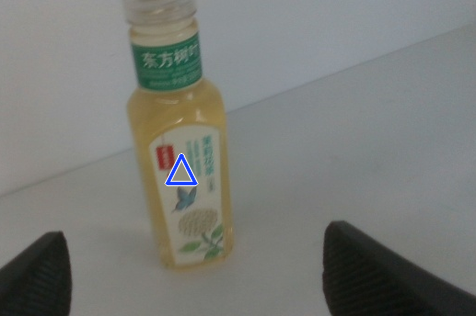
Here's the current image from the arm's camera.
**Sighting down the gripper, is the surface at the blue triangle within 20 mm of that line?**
no

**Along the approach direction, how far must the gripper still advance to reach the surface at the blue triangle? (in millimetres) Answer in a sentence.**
Depth-wise, along the approach, the surface at the blue triangle lies in front of the fingers by 143 mm.

